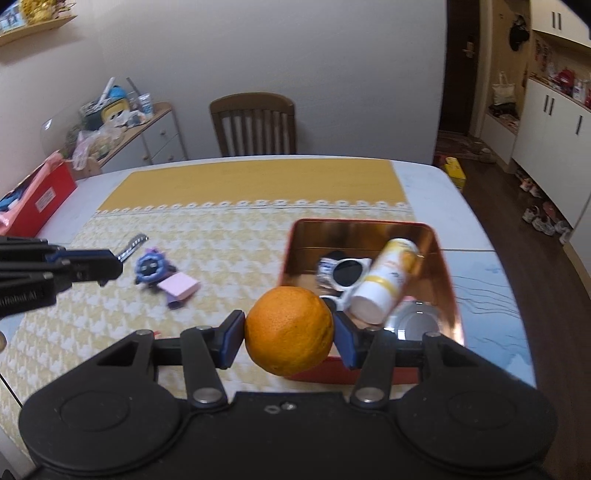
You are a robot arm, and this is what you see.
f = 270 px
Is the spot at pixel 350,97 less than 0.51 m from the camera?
No
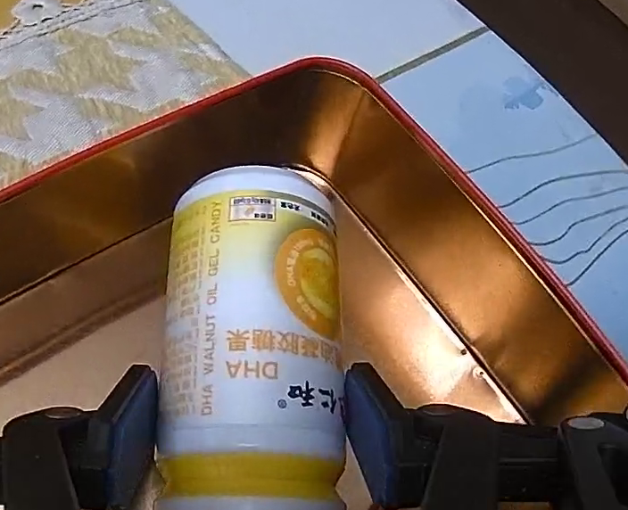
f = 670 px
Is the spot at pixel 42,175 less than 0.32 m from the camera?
Yes
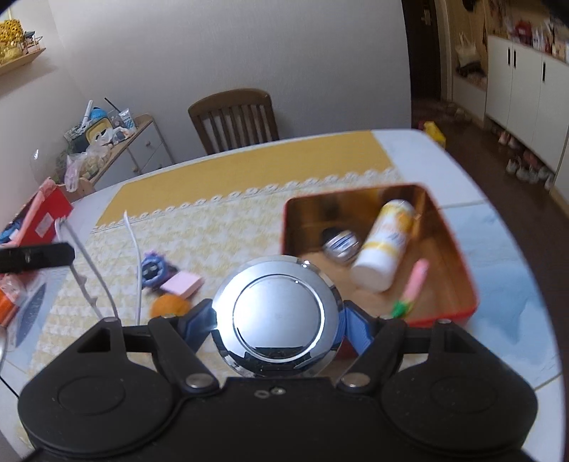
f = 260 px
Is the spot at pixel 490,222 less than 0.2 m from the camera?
No
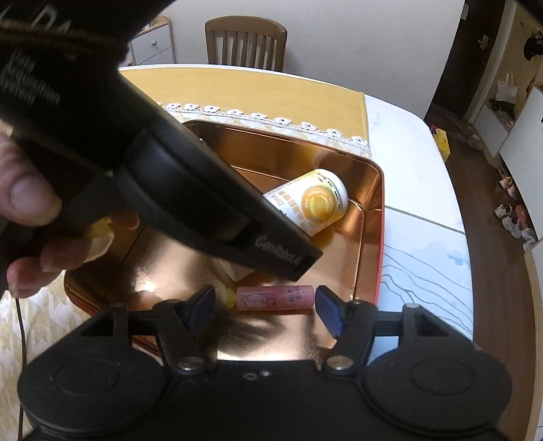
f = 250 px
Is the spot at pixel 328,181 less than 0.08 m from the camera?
No
